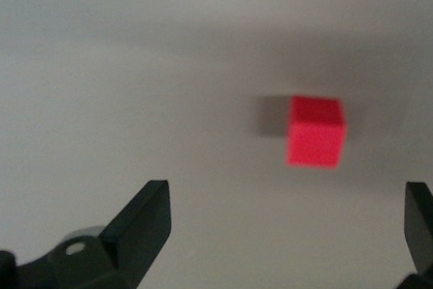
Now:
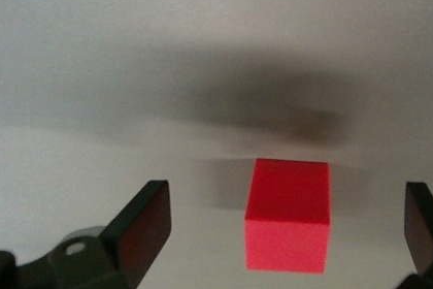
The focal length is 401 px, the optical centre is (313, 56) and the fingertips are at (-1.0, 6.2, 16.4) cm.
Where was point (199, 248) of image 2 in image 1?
[237, 172]
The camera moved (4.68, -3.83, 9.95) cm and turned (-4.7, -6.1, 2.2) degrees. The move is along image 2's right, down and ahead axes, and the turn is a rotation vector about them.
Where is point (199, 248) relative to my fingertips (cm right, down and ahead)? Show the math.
In image 1: (237, 172)
Lens distortion: small
Corrected for the turn = (237, 172) rotated by (4.7, 6.1, -2.2) degrees = (285, 138)
Shift in y = 138 − 248 = -110 px
Pixels from centre = 138 − 56 = 82 px
Depth = (focal length × move down − pixels from centre × move ahead) / shift = (401 × (-3.83) − 82 × 9.95) / (-110) = (-1535.83 − 815.9) / (-110) = -2351.73 / (-110) = 21.4 cm
Right of the camera = (x − centre x) × depth / focal length = (199 − 313) × 21.4 / 401 = -6.1 cm
Down from the camera = (y − centre y) × depth / focal length = (248 − 56) × 21.4 / 401 = 10.2 cm
From the fingertips = (right, down, depth) − fingertips = (-6.1, 10.2, 21.4) − (-1.0, 6.2, 16.4) = (-5.1, 4.0, 5.0) cm
Would closing now pinch that exact spot? no
